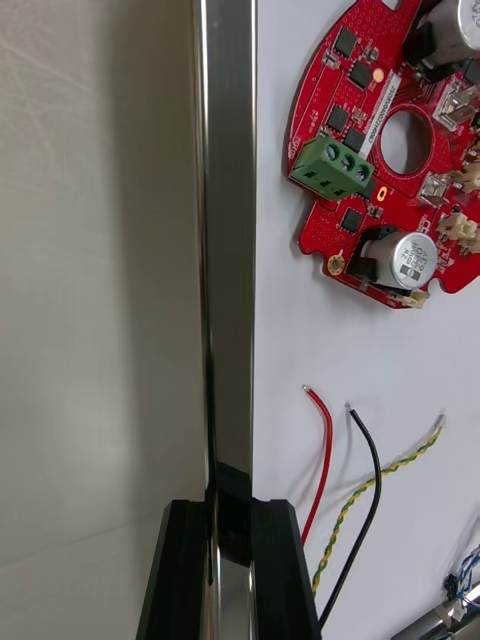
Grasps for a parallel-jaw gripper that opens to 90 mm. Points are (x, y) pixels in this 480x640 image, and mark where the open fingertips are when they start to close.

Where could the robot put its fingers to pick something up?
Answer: [[380, 313], [408, 199]]

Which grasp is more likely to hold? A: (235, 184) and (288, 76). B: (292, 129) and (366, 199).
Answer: B

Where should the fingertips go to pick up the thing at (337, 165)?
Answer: [[311, 215], [354, 117]]

